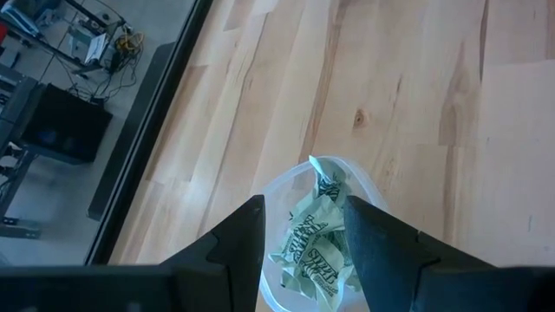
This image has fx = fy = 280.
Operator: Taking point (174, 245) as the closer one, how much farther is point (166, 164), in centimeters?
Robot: 5.5 cm
